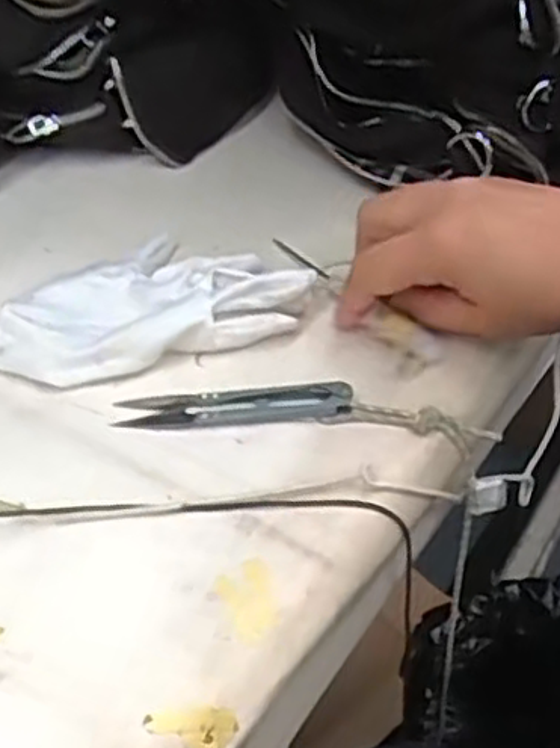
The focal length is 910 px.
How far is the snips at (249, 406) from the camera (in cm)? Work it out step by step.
Opposite edges: (117, 421), (353, 401)
Real span ≈ 10.4 cm
Span in pixels = √((353 − 117)² + (421 − 401)²) = 237 px
Distance from the camera = focal length × real span / span in pixels = 910 × 10.4 / 237 = 39.9 cm
